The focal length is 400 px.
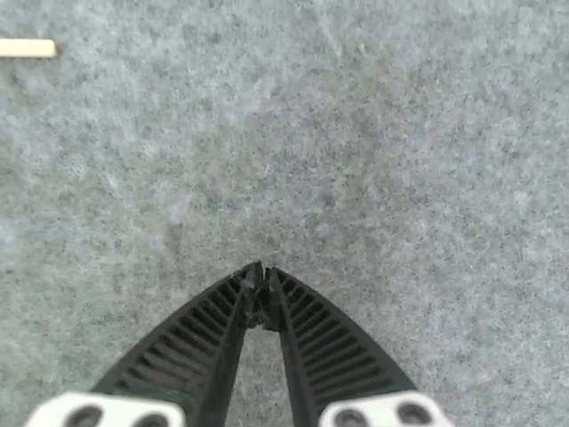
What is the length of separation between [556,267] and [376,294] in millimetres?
88

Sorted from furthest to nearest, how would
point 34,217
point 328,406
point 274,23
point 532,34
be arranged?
point 532,34 > point 274,23 > point 34,217 > point 328,406

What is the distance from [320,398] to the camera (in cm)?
8.1

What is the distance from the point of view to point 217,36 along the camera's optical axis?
6.22 inches

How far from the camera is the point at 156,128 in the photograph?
14.8cm

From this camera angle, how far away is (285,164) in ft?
0.52

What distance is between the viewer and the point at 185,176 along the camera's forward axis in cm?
14.8

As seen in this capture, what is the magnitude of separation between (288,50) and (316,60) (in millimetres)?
12

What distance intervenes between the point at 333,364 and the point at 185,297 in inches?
2.79

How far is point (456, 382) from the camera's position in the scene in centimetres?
16.3

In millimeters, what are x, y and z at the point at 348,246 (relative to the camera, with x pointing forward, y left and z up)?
(160, -22, -13)

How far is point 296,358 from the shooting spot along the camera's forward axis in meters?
0.09

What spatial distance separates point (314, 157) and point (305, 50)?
4.5 centimetres

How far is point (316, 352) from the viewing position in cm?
9.4

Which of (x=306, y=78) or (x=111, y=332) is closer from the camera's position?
(x=111, y=332)

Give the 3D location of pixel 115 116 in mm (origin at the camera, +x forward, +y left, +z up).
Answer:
(146, 64, 36)

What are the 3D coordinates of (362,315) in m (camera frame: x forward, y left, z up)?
(0.157, -0.027, -0.040)

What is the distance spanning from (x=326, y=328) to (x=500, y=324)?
0.344 feet

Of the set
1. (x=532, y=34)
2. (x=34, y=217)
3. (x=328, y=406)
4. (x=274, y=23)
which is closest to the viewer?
(x=328, y=406)

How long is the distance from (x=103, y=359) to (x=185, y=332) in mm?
57

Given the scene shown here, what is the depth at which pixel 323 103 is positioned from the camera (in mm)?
164

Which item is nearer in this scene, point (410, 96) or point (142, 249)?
point (142, 249)
